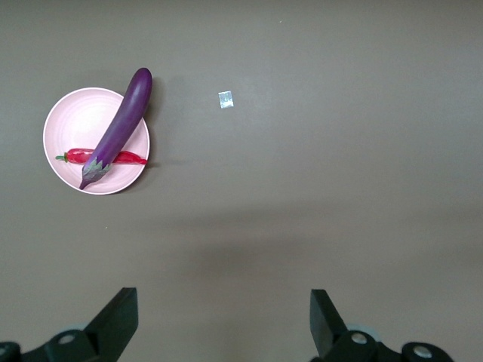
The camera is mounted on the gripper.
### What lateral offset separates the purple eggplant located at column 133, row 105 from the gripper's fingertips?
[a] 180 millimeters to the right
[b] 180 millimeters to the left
[b] 180 millimeters to the left

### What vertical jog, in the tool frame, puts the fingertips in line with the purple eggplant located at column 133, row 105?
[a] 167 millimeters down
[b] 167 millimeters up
[b] 167 millimeters up

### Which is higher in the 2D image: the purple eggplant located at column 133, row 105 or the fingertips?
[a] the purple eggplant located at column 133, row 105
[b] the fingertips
[a] the purple eggplant located at column 133, row 105

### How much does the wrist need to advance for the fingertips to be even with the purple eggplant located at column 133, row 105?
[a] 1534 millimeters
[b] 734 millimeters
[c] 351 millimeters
[c] 351 millimeters

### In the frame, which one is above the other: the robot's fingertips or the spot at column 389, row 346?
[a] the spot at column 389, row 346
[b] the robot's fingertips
[b] the robot's fingertips

